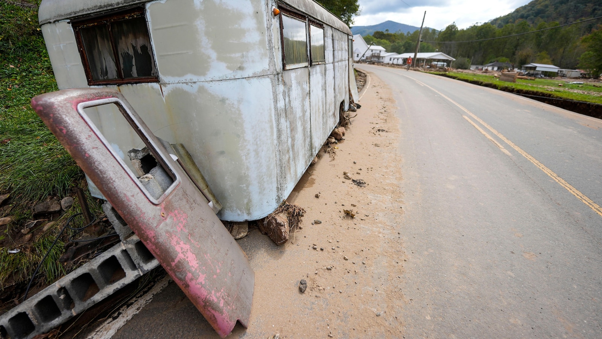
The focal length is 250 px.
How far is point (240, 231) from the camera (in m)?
3.439
